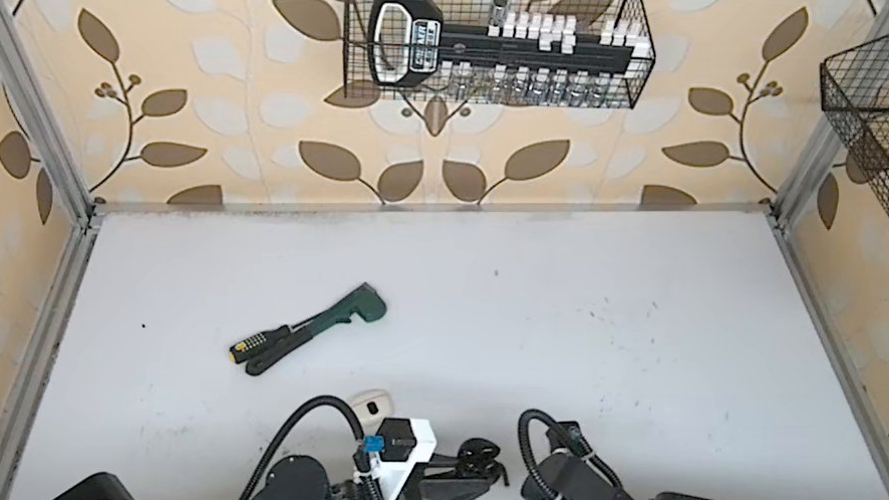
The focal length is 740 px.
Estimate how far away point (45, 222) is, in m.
1.171
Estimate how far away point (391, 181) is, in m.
1.218
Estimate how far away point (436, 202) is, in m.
1.258
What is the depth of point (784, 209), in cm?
123.2
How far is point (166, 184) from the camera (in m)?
1.238
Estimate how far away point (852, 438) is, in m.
0.971
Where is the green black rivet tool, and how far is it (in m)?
(365, 305), 1.086 m
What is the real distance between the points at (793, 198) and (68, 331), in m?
1.162
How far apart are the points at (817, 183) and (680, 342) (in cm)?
38.9
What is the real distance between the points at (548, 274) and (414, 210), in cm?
25.5
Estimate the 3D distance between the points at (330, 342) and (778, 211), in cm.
78.6
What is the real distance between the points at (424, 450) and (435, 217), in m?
0.624
